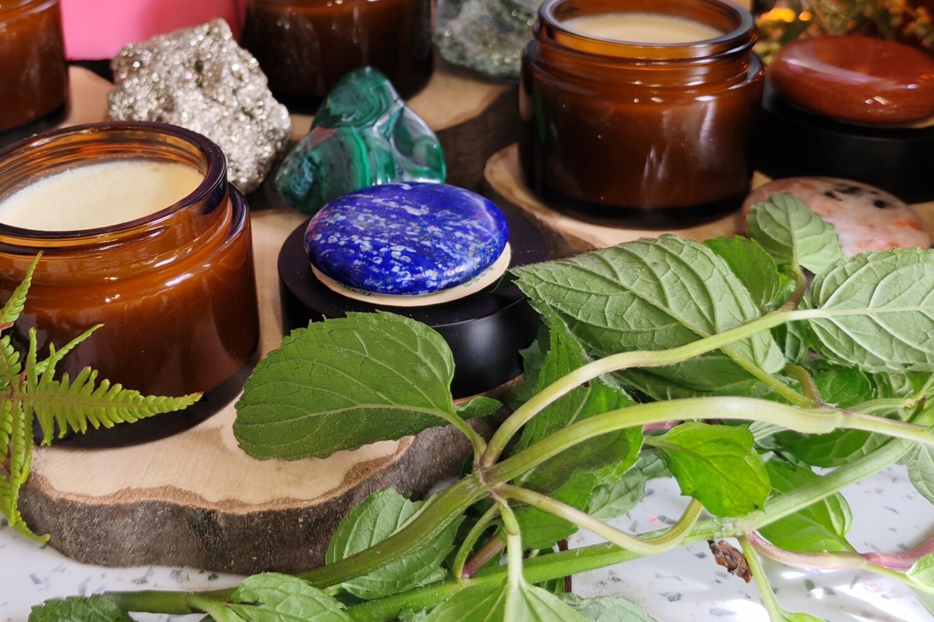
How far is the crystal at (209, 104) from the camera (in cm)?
32.3
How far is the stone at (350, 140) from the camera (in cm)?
31.5
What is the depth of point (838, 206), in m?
0.27
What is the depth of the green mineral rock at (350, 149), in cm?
31.5
